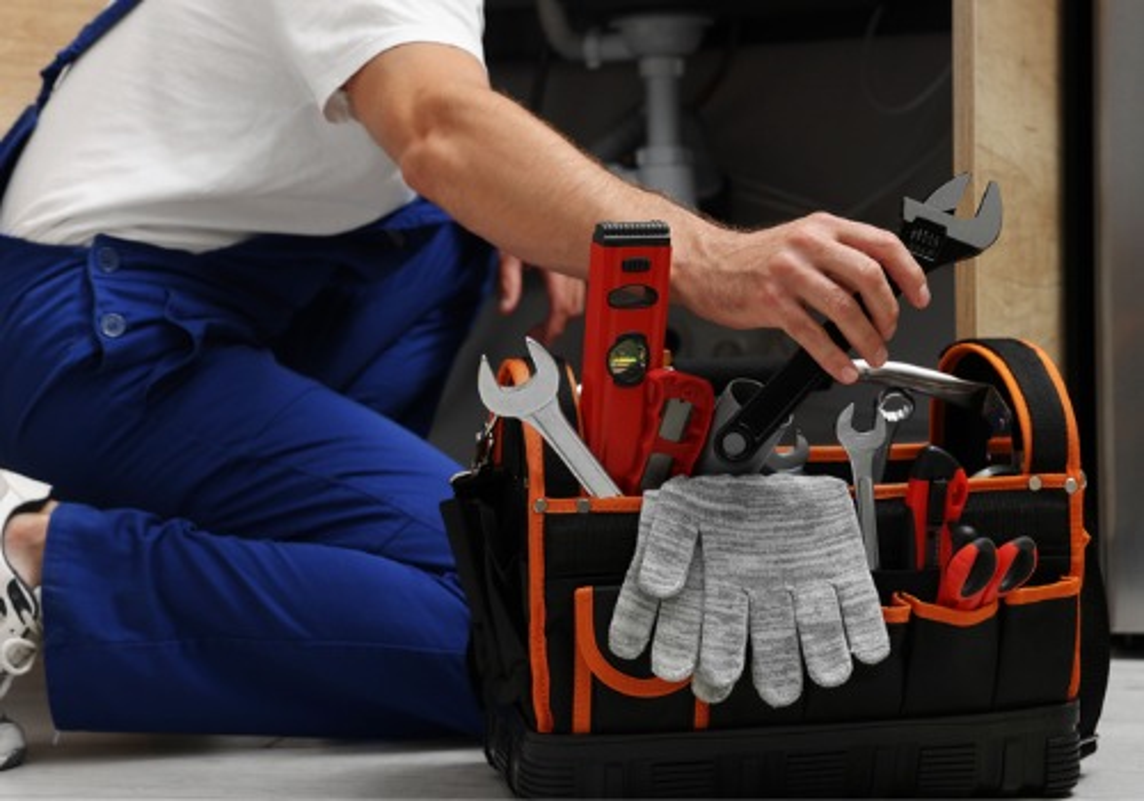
The red spirit level located at <623, 342> lies at roughly 1.8 m from the camera.
Judging by eye, the work glove located at <767, 580> is 1.8 m from the camera.
In this photo, of point <934, 239> and point <181, 632>, the more distant one is point <181, 632>.
The camera's distance to point <1044, 564> comes out to 1.9 m.
The z-distance from the camera to point <980, 653> is 1.9 m.
